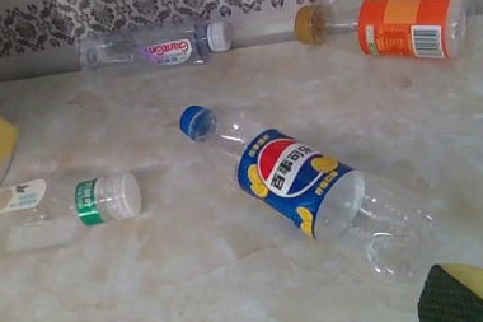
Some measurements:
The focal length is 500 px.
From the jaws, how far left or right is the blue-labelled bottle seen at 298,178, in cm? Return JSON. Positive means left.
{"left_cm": -8.6}
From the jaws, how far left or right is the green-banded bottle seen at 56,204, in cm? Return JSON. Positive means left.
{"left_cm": 10.5}
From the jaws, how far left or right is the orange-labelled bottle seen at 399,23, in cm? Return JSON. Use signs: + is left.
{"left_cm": -19.6}
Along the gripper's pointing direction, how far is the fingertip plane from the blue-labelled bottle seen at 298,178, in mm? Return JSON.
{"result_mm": 226}
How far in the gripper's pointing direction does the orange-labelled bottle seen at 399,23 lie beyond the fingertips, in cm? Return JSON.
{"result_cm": 35.2}
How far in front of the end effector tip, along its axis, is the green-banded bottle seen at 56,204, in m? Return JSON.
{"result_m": 0.288}
